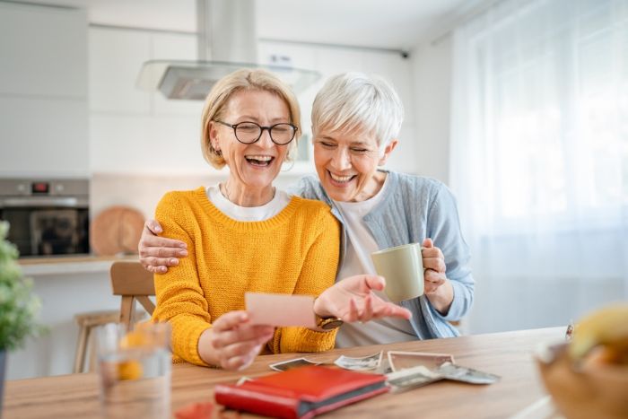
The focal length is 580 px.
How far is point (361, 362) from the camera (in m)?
1.023
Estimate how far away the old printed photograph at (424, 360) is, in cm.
101.5
